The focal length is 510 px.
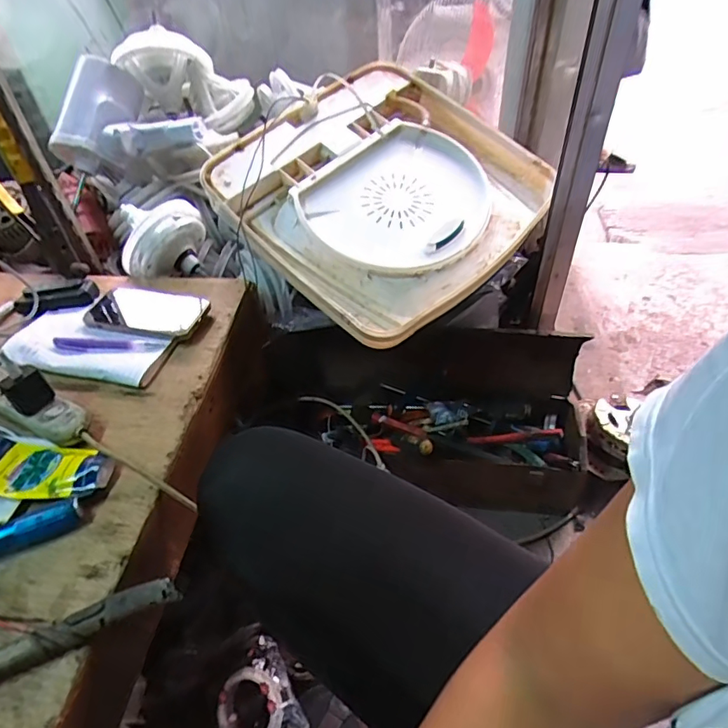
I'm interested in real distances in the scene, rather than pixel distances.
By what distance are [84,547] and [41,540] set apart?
0.150ft

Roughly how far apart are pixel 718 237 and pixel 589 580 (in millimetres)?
1645

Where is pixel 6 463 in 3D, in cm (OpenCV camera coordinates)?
(-37.5, 10.4, 53.4)

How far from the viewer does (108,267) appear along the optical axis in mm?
878

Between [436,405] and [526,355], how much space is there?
0.549 feet

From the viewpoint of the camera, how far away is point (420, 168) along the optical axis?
0.77 m

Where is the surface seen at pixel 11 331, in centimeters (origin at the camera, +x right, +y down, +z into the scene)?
(-48.7, -4.5, 70.2)

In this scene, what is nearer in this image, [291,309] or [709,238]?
[291,309]

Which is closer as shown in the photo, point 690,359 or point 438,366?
point 438,366

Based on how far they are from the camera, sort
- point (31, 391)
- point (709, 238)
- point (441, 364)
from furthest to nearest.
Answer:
point (709, 238)
point (441, 364)
point (31, 391)

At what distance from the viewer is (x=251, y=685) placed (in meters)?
0.63

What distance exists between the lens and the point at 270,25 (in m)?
1.01

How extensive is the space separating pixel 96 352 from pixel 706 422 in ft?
2.14

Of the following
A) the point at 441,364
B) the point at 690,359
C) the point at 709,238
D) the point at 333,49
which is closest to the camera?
the point at 441,364

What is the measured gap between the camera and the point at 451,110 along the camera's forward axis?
817 mm

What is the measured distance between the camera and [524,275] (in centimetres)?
82.8

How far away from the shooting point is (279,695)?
61.2 centimetres

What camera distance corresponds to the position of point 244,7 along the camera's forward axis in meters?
1.00

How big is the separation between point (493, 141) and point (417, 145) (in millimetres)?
119

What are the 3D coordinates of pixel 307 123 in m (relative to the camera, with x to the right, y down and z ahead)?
(-0.085, -0.365, 0.774)

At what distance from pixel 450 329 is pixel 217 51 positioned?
2.397 feet

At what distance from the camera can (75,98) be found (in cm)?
80.6

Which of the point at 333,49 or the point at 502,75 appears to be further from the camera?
the point at 333,49
